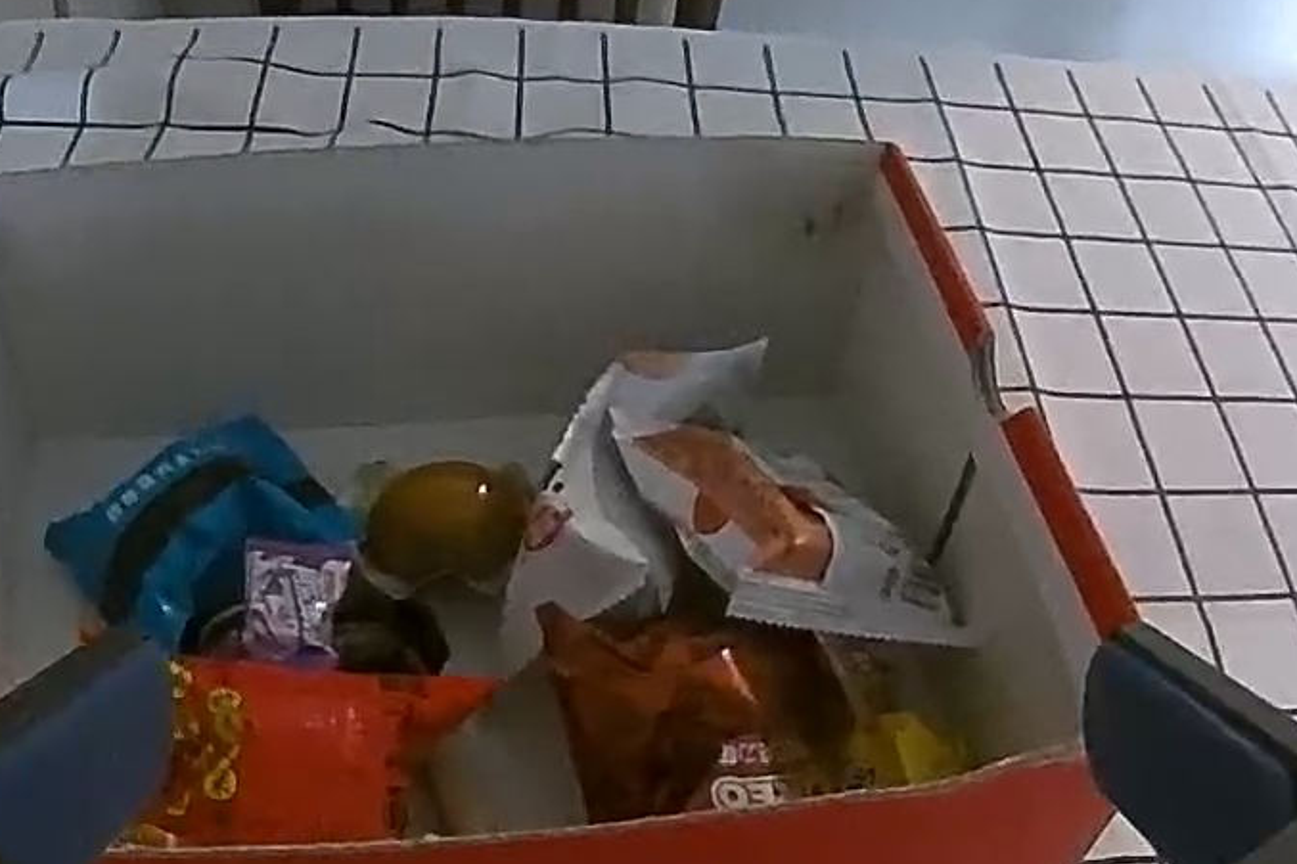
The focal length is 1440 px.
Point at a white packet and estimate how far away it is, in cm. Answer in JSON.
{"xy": [799, 556], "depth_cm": 33.6}
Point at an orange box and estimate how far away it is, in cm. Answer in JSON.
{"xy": [407, 305], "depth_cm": 42.0}
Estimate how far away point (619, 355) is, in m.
0.446
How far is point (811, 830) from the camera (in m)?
0.257
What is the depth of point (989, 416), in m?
0.345
